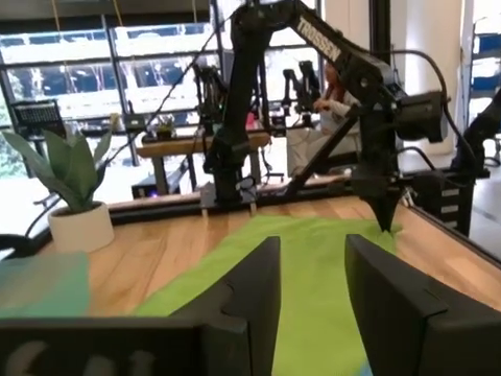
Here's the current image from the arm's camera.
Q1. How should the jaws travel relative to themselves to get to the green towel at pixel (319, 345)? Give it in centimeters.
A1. Right: 3.0cm, down: 21.0cm and forward: 17.4cm

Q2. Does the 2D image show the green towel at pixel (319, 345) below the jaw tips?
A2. Yes

